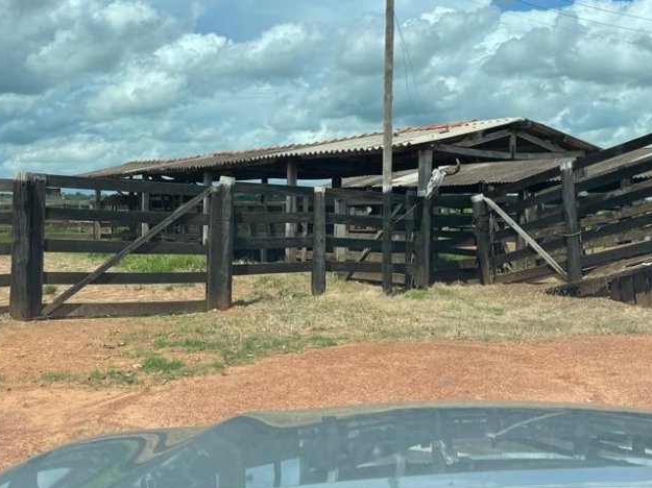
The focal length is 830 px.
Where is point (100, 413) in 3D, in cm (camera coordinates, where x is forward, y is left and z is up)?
(610, 166, -125)

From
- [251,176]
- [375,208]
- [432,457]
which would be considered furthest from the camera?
[251,176]

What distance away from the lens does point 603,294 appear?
1261 cm

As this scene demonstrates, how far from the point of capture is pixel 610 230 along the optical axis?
12322 millimetres

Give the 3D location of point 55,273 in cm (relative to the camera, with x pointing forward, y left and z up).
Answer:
(1035, 338, -37)

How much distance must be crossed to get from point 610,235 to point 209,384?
754cm

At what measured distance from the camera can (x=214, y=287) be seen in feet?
38.0

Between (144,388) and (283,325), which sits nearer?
(144,388)

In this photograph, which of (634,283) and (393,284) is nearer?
(634,283)

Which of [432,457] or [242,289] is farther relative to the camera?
[242,289]

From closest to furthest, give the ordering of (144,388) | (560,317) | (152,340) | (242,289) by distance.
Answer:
1. (144,388)
2. (152,340)
3. (560,317)
4. (242,289)

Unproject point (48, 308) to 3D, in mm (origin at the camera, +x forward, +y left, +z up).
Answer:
(10168, 3413, -788)

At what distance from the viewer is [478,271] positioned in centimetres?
1460

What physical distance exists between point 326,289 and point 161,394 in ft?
23.9

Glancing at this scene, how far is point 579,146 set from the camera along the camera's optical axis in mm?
21917

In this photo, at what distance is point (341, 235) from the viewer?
50.3 ft

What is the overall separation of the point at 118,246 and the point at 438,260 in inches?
255

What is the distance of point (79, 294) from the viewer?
12887 mm

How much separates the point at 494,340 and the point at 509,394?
2743 millimetres

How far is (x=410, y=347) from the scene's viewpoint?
8827 mm

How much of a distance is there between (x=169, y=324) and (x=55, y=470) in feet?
25.9

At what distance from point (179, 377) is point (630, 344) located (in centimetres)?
500

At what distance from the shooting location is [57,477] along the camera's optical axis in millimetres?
2401
